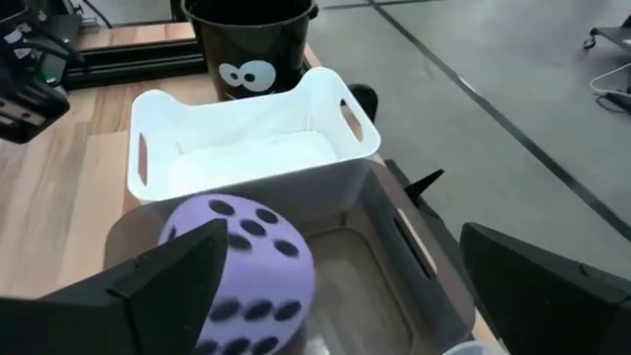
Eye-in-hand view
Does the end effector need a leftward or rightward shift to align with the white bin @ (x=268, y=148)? Left, as far as I can tell.
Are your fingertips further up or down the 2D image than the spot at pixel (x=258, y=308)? The fingertips are further up in the 2D image.
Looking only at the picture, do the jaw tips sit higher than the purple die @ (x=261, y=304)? Yes.
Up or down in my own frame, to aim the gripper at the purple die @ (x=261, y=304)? It's down.
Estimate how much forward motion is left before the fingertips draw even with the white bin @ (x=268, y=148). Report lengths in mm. 252 millimetres.
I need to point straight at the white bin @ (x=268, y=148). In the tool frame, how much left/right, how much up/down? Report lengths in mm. Shift 65 millimetres left and 38 millimetres down.
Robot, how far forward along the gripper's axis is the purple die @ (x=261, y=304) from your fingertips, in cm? Around 3.6 centimetres to go.
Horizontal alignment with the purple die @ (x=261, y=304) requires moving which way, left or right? That's left.
